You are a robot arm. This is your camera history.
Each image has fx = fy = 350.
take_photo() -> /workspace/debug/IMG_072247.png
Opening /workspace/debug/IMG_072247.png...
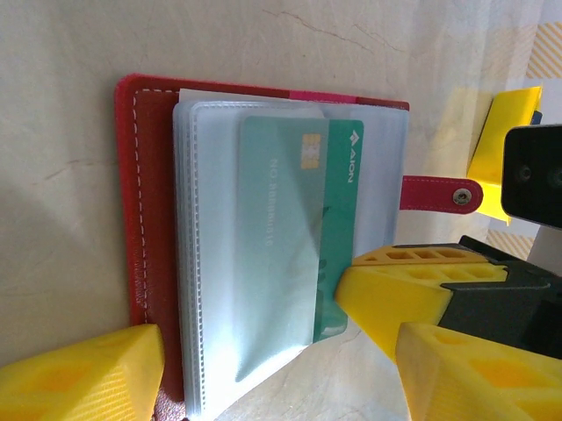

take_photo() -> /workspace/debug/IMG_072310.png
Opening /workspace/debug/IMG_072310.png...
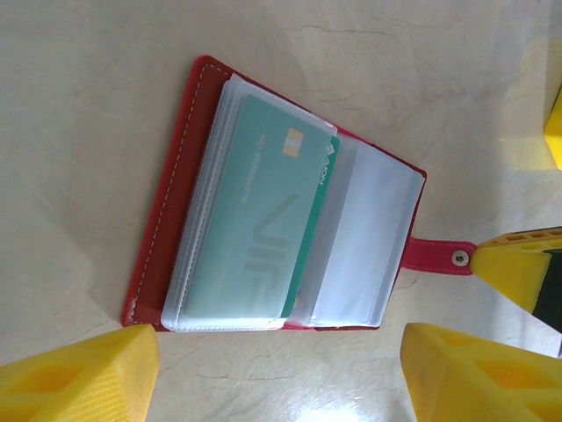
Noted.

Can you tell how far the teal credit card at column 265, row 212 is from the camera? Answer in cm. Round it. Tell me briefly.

Estimated at 14 centimetres.

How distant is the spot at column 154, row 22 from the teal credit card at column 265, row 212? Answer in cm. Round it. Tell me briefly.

Close to 8 centimetres.

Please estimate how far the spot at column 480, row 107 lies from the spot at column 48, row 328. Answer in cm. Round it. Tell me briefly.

Straight line: 29 centimetres.

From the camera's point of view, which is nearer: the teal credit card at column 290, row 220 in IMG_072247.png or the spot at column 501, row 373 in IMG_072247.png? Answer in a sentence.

Pretty sure it's the spot at column 501, row 373 in IMG_072247.png.

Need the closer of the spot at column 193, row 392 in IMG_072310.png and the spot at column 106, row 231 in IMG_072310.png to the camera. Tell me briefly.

Looks like the spot at column 106, row 231 in IMG_072310.png.

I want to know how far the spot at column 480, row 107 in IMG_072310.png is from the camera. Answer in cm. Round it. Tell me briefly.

Approximately 25 centimetres.

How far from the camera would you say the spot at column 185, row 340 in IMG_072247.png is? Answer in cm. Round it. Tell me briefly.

Close to 9 centimetres.

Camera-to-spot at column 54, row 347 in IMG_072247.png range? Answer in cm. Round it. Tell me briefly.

Its depth is about 8 centimetres.

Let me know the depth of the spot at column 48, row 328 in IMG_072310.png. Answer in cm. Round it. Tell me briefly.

It's roughly 11 centimetres from the lens.

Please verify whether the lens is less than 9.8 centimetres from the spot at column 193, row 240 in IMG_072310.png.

no

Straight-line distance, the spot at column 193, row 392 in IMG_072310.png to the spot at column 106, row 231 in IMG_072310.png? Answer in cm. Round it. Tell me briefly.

They're about 8 centimetres apart.

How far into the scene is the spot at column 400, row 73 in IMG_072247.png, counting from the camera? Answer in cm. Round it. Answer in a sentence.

The camera is 18 centimetres from the spot at column 400, row 73 in IMG_072247.png.

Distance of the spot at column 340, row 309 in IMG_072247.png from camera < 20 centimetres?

yes

